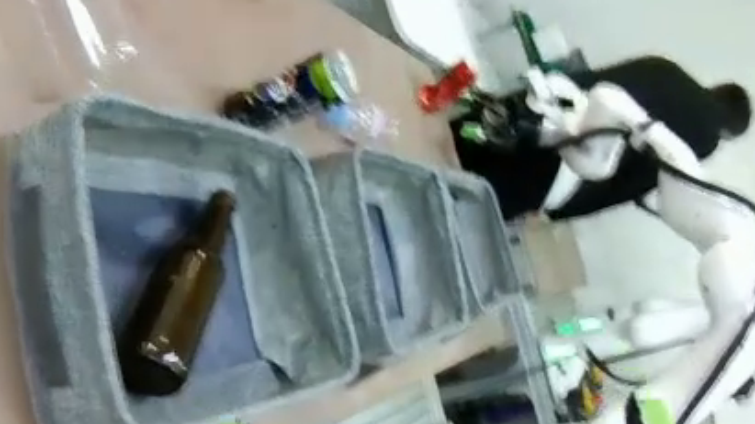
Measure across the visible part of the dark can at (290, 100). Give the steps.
Actual size ≈ 4.7 cm
Endpoints: (281, 74), (297, 119)
Size in the image = √((297 − 281)² + (119 − 74)²) = 48 px
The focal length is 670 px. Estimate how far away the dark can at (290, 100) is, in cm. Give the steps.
Depth = focal length × actual size ÷ size in the image = 670 × 4.7 ÷ 48 = 65.6 cm
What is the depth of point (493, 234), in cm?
119.7
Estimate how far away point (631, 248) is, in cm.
330.4
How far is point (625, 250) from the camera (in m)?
3.325
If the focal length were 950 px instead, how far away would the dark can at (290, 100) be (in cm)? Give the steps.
Depth = focal length × actual size ÷ size in the image = 950 × 4.7 ÷ 48 = 93.0 cm
